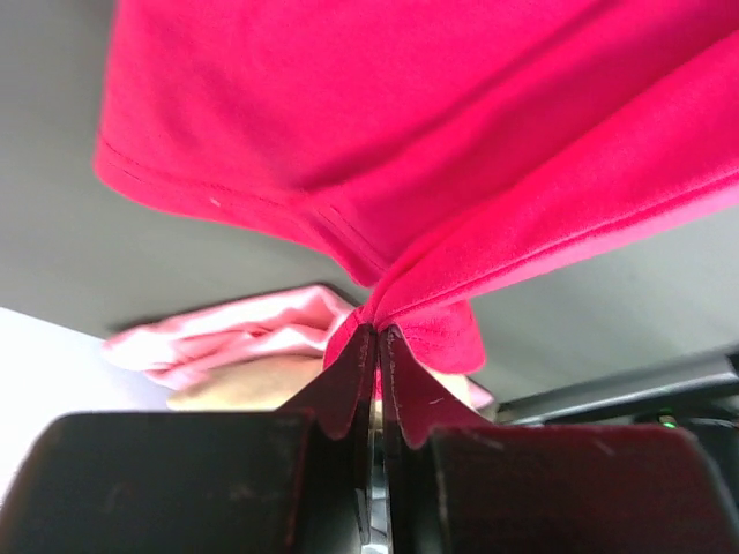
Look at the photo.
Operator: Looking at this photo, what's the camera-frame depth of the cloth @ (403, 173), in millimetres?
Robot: about 160 millimetres
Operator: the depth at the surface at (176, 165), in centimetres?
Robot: about 15.5 centimetres
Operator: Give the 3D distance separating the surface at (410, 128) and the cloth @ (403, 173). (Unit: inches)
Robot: about 0.7 inches
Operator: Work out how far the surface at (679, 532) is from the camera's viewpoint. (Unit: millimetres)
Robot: about 28 millimetres
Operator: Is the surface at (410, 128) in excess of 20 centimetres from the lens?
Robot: no
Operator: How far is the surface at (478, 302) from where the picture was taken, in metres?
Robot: about 0.237 metres
